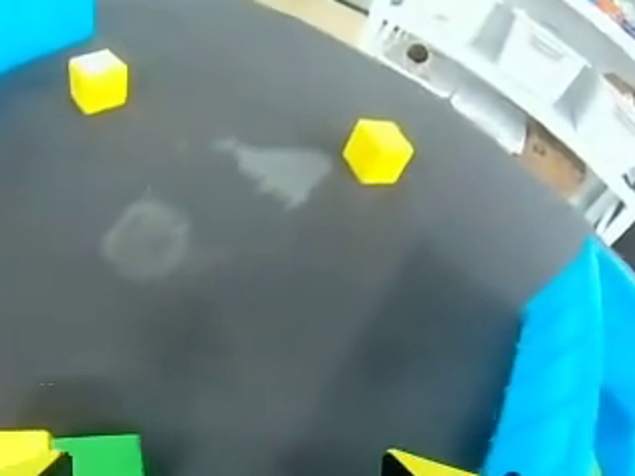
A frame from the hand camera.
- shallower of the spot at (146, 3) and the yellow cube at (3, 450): The yellow cube at (3, 450).
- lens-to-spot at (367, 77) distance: 391 mm.
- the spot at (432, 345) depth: 210 mm.
